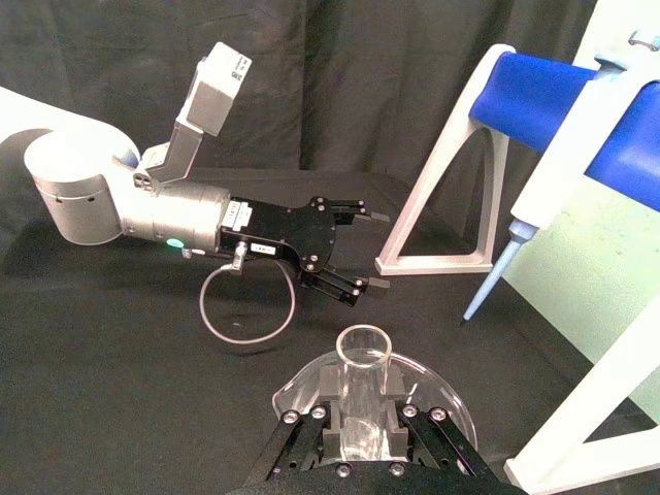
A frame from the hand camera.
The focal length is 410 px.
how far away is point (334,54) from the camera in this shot 710 mm
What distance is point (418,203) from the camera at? 481 mm
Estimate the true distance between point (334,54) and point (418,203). 381 mm
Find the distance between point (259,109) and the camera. 714 mm
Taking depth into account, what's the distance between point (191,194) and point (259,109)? 431 mm
